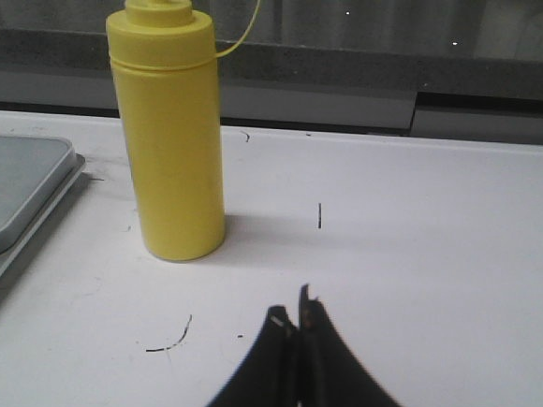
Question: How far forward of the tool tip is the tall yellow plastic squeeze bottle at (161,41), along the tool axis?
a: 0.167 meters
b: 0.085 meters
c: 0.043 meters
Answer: a: 0.167 meters

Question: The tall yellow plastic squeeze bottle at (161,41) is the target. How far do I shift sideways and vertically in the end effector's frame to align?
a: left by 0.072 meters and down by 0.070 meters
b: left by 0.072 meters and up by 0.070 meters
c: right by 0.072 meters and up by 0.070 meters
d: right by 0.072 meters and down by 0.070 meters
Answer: b: left by 0.072 meters and up by 0.070 meters

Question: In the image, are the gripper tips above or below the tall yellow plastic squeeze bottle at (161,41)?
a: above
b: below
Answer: b: below

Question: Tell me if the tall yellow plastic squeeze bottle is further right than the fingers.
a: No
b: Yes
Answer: a: No

